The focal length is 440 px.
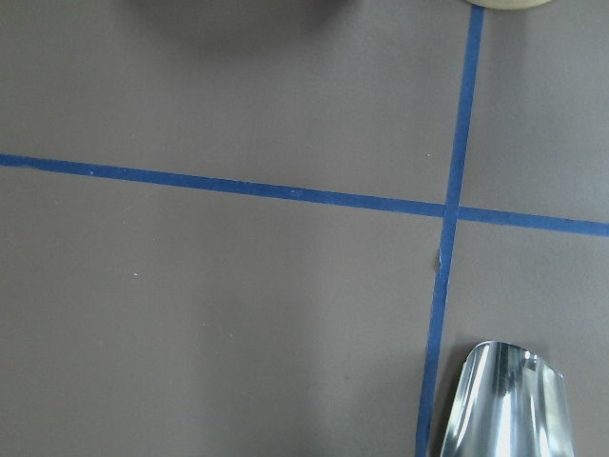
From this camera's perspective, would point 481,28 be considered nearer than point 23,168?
Yes

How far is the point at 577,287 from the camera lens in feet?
1.10

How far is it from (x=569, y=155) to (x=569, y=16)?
0.11 meters

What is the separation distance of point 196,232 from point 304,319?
111 millimetres

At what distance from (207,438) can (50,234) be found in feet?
0.69

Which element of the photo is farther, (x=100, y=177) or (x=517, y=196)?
(x=100, y=177)

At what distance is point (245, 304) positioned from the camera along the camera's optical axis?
352mm

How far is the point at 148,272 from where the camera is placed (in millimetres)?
357

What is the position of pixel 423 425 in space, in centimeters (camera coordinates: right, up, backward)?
(9.3, -15.5, -34.4)

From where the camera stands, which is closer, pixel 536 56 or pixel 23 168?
pixel 536 56

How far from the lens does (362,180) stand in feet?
1.13

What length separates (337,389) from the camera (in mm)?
348

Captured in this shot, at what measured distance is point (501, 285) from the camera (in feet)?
1.11

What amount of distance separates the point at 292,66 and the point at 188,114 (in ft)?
0.30

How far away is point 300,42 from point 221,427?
31.4cm

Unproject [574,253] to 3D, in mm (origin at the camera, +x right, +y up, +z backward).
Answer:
(205, -20, -335)

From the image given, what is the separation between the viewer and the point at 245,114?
1.148ft

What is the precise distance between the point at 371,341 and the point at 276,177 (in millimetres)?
149

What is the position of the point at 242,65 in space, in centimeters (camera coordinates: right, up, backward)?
(-5.0, 12.9, -35.0)

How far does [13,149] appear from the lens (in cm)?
36.3

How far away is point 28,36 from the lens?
1.184 feet
